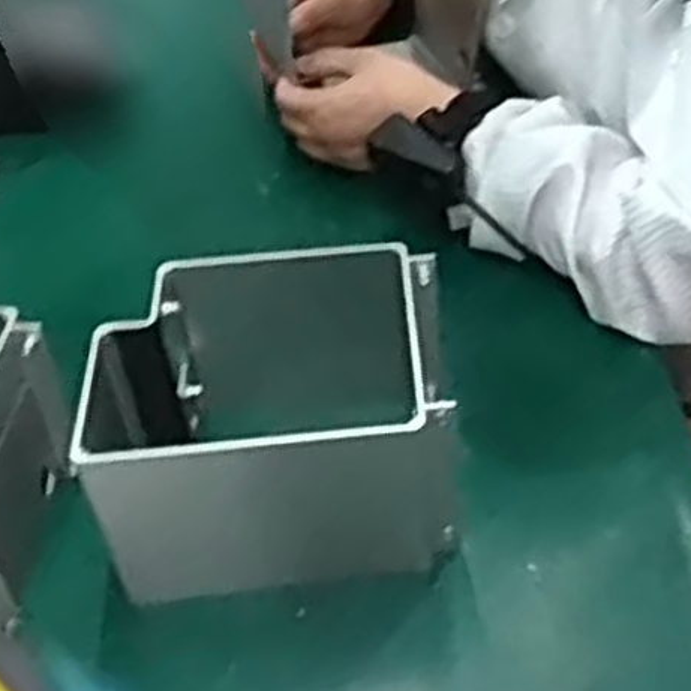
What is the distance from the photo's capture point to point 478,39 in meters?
0.81

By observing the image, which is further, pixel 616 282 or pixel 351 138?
pixel 351 138

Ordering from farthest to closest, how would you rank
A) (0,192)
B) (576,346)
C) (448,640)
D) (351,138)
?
(0,192)
(351,138)
(576,346)
(448,640)

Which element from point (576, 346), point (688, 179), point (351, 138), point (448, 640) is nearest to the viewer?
point (448, 640)

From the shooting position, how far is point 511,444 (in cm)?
66.8

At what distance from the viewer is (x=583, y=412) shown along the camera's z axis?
648 millimetres

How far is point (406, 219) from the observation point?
72.3 centimetres

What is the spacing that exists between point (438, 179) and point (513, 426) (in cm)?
15.8

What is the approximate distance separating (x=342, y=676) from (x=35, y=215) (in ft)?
1.39

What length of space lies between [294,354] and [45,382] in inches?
4.85

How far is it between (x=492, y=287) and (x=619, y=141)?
0.12 m

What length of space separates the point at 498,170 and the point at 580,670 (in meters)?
0.31

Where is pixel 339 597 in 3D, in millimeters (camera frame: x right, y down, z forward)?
(-2, 120, 539)

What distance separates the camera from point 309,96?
73.9cm

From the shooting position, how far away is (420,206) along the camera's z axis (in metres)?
0.72

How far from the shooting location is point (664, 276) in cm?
60.1

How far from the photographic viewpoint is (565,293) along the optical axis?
661 millimetres

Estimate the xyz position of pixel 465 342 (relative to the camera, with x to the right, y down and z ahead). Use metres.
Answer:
(0.075, -0.002, 0.687)

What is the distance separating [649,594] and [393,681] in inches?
4.81

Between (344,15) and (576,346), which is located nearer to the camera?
(576,346)

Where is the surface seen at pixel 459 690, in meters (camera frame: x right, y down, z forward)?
(0.051, 0.154, 0.499)

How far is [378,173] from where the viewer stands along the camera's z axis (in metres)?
0.74

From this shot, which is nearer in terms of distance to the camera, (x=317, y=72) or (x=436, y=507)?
(x=436, y=507)
